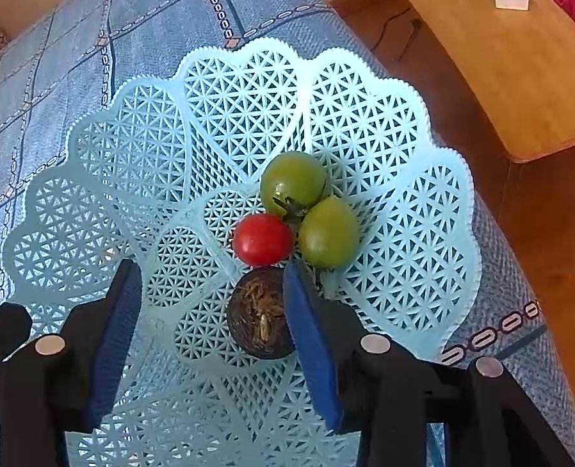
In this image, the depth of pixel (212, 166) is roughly 22.3cm.
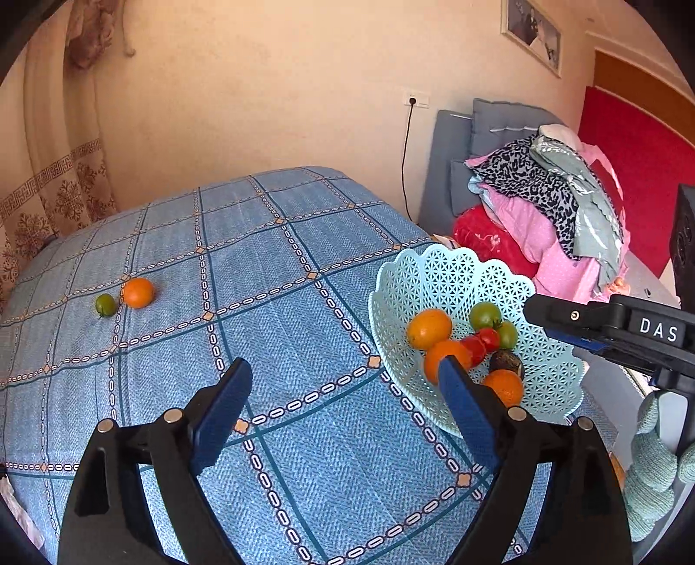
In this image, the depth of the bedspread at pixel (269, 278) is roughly 30.6cm.
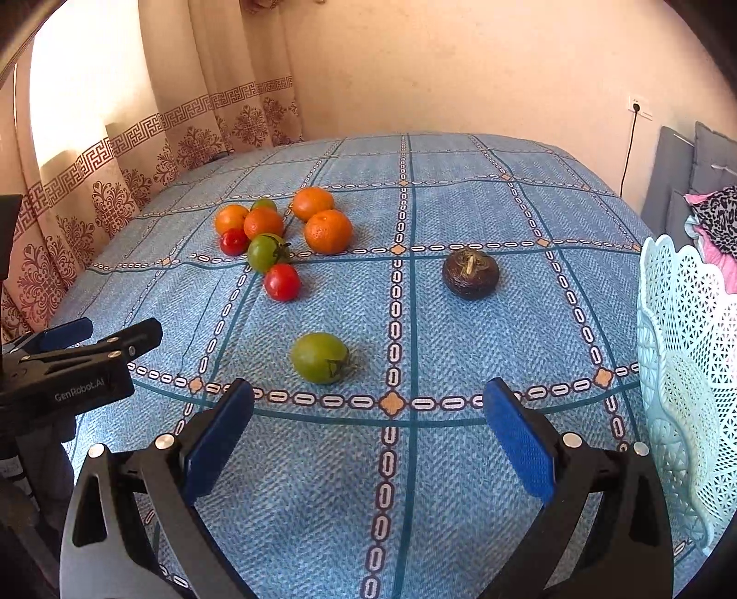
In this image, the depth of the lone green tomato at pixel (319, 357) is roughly 13.9cm.
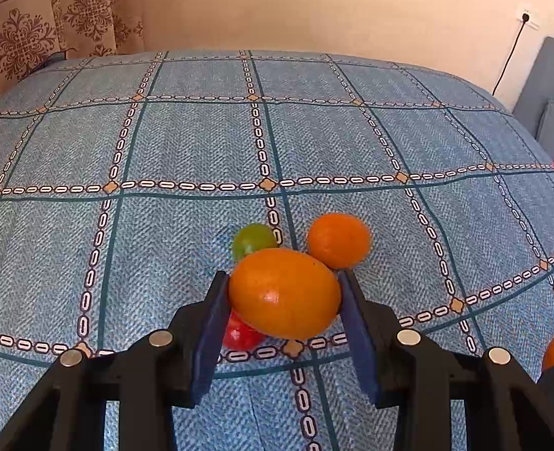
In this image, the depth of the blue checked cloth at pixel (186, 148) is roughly 25.8cm.
